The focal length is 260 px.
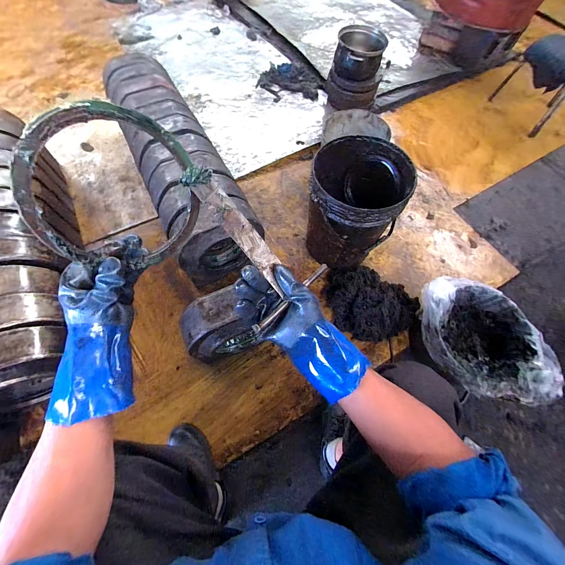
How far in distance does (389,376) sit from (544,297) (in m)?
1.254

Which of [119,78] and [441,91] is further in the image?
[441,91]

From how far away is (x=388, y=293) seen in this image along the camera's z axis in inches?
36.06

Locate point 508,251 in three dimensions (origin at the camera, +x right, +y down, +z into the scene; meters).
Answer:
(0.986, -0.136, 1.146)

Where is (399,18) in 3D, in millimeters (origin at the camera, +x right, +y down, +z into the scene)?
(759, -1709, 1701)

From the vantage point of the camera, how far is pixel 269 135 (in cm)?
135.8

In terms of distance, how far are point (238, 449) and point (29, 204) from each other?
76.0cm

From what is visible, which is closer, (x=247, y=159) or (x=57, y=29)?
(x=247, y=159)

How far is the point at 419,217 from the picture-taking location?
119.6cm

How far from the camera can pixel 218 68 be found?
5.317 feet

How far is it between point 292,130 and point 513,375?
1.340 m

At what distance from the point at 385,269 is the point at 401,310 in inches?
10.18

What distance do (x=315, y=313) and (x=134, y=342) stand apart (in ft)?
2.606

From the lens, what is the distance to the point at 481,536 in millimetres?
240

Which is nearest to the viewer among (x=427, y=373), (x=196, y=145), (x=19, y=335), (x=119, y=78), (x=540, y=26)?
(x=427, y=373)

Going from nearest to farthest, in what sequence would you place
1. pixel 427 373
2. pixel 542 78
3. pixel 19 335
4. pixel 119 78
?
pixel 427 373 → pixel 19 335 → pixel 119 78 → pixel 542 78

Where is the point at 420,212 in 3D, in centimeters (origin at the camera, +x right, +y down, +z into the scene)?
(63.4, -32.2, 120.5)

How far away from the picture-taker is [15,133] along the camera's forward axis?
1039 mm

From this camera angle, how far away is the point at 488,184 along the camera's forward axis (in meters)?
1.215

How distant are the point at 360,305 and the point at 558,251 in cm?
104.8

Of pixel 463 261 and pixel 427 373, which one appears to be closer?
pixel 427 373

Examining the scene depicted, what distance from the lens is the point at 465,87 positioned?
151.7cm

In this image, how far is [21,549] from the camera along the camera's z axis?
0.265 meters
